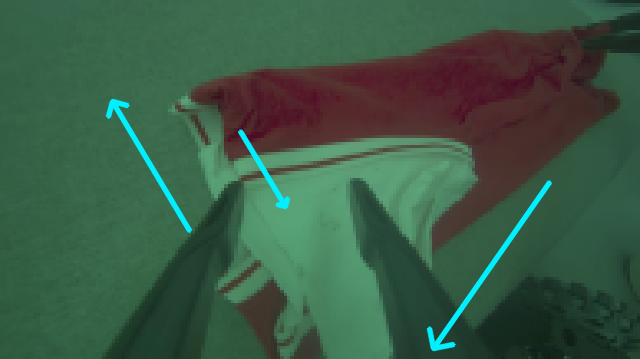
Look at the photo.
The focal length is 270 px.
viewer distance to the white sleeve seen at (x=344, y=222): 158 mm
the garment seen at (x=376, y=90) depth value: 217 mm
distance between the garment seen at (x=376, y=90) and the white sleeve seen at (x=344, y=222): 118 mm
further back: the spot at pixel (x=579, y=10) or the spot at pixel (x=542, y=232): the spot at pixel (x=579, y=10)
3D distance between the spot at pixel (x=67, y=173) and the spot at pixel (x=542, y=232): 353 mm
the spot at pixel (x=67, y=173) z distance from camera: 152 mm
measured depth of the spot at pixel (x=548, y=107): 260 mm
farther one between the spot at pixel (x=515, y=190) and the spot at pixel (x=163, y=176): the spot at pixel (x=515, y=190)
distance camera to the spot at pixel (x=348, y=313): 145 mm
